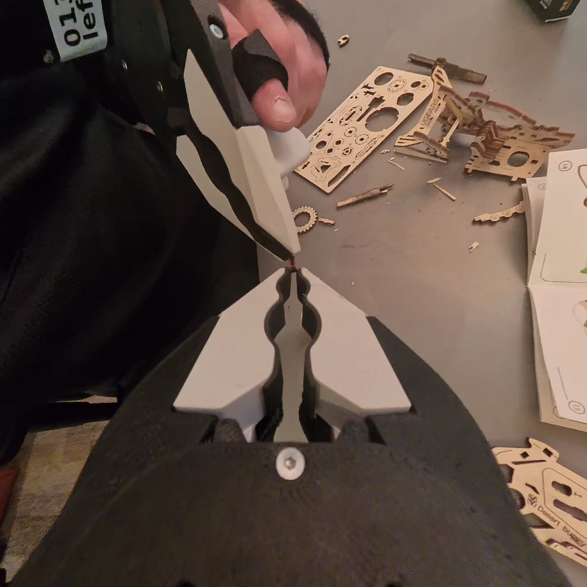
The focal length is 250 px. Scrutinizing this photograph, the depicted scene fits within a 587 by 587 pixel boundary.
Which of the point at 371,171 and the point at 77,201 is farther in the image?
the point at 371,171

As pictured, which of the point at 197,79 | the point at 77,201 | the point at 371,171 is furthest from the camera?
the point at 371,171

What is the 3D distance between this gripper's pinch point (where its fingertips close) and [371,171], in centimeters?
17.8

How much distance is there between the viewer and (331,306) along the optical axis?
10.0cm

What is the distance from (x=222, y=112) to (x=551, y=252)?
0.218 m

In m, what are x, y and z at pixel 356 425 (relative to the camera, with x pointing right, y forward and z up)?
(0.015, 0.059, -0.032)

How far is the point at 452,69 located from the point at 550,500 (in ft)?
1.213

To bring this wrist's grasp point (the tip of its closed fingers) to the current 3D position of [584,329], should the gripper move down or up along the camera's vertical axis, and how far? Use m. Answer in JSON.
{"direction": "down", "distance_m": 0.037}

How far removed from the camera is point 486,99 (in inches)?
7.15

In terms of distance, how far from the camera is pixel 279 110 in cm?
12.7

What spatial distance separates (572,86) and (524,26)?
0.104 m

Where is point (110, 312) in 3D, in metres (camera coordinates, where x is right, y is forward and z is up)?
(-0.153, 0.205, -0.016)

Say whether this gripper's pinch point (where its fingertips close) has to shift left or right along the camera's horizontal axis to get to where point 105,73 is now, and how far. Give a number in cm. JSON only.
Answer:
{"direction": "left", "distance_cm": 20.3}

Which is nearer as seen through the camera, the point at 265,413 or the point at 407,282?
the point at 265,413

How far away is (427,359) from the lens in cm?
18.1

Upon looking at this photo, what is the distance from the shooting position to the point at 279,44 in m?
0.134

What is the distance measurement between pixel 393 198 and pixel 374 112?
12.4cm

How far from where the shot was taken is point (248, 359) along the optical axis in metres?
0.077

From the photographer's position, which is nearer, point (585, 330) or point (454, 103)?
point (585, 330)

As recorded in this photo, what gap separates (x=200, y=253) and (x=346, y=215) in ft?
0.588

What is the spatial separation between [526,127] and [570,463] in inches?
8.95

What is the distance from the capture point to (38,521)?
111.8cm

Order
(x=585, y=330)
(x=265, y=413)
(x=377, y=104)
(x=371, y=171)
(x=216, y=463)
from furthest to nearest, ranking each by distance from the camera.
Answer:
(x=377, y=104) → (x=371, y=171) → (x=585, y=330) → (x=265, y=413) → (x=216, y=463)

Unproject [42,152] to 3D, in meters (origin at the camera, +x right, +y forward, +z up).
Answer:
(-0.179, 0.175, 0.100)

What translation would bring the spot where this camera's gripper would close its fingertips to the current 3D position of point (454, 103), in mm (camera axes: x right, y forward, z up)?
(124, 38, 133)

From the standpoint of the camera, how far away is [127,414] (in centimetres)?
6.2

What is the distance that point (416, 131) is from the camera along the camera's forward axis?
0.197 meters
